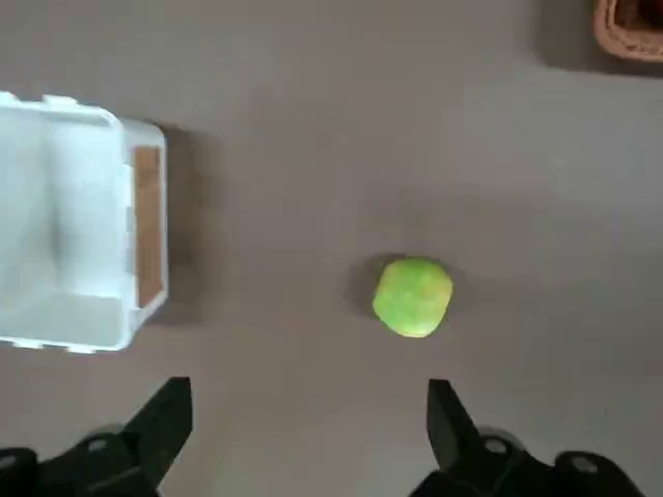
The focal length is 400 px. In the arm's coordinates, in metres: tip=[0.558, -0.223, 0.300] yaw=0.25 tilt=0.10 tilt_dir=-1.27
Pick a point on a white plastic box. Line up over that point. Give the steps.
White plastic box: pixel (73, 222)
Spot straight below the gripper: (329, 239)
Offset right in the image ≈ -0.290 m
Offset up in the image ≈ 0.021 m
Image right, in the arm's axes = (cos(yaw), sin(yaw)) = (cos(0.25), sin(0.25)) = (0.969, 0.247)
Image up, in the arm's axes = (-sin(yaw), cos(yaw)) = (-0.247, 0.969)
Move = offset right × image right + offset up × image up = -0.290 × (0.969, 0.247) + 0.021 × (-0.247, 0.969) = (-0.286, -0.051) m
Goal = tip + move = (0.558, -0.223) + (-0.286, -0.051) = (0.272, -0.274) m
Distance to move = √((-0.286)² + (-0.051)²) = 0.291 m
Lined up before moving (within 0.02 m)? 0.291 ≥ 0.02, so no
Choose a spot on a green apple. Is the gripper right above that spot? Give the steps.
Green apple: pixel (413, 296)
Spot straight below the gripper: (329, 239)
Offset right in the image ≈ 0.084 m
Offset up in the image ≈ -0.044 m
Image right, in the arm's axes = (cos(yaw), sin(yaw)) = (cos(0.25), sin(0.25)) = (0.969, 0.247)
Image up, in the arm's axes = (-sin(yaw), cos(yaw)) = (-0.247, 0.969)
Move = offset right × image right + offset up × image up = 0.084 × (0.969, 0.247) + (-0.044) × (-0.247, 0.969) = (0.092, -0.022) m
Goal = tip + move = (0.558, -0.223) + (0.092, -0.022) = (0.650, -0.245) m
Distance to move = √(0.092² + (-0.022)²) = 0.095 m
Lined up (within 0.02 m)? 0.095 ≥ 0.02, so no
